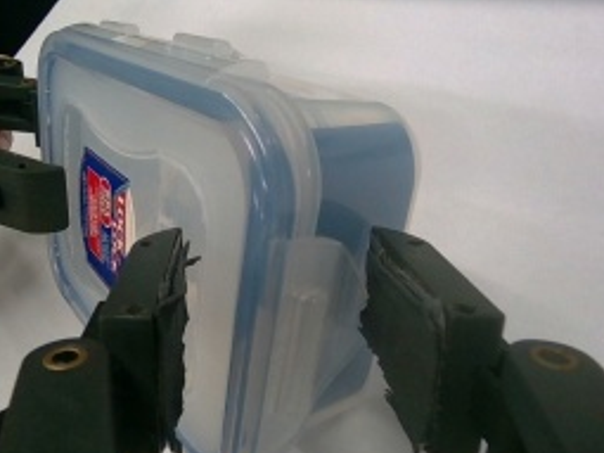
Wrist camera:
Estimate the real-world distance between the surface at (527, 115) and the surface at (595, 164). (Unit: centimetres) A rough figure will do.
3 centimetres

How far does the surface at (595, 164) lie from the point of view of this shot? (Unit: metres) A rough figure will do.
0.15 metres

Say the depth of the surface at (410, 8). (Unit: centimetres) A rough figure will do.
21 centimetres

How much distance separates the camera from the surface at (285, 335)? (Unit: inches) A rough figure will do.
4 inches

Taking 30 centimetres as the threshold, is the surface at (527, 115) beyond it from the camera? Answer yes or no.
No

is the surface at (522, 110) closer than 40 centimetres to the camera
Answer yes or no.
Yes

